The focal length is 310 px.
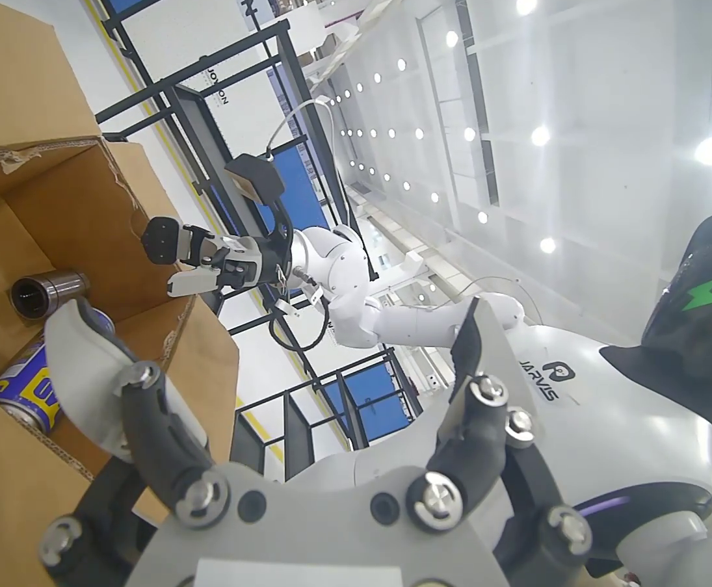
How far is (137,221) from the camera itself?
37.3 centimetres

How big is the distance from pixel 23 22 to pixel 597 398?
0.716 metres

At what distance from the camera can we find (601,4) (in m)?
3.014

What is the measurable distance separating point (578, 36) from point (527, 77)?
2.195ft

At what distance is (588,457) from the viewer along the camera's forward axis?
0.343 metres

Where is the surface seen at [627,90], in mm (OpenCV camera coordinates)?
(2882, -2141, 3301)

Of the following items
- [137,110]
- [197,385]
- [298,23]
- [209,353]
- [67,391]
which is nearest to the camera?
[67,391]

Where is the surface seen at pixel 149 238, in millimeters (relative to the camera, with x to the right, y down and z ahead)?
(-239, -64, 333)

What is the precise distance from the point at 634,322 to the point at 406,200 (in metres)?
4.279

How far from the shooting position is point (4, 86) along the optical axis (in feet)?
0.629

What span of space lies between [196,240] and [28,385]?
21.5cm

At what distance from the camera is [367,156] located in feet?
21.160

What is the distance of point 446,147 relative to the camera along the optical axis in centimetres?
530.0

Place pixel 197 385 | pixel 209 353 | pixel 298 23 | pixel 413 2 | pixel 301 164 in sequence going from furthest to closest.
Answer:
pixel 413 2 > pixel 298 23 > pixel 301 164 > pixel 209 353 > pixel 197 385

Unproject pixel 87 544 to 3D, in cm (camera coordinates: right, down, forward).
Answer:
(-6.2, 5.9, 6.2)

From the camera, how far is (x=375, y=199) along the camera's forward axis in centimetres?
669.3

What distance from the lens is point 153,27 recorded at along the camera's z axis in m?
2.133

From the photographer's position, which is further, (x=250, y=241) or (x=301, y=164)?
(x=301, y=164)

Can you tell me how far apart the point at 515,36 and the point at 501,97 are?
2.353 feet

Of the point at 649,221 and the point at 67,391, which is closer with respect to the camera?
the point at 67,391

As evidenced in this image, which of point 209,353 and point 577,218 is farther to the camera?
point 577,218

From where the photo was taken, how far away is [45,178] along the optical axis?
0.324 meters

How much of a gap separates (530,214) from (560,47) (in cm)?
215.8
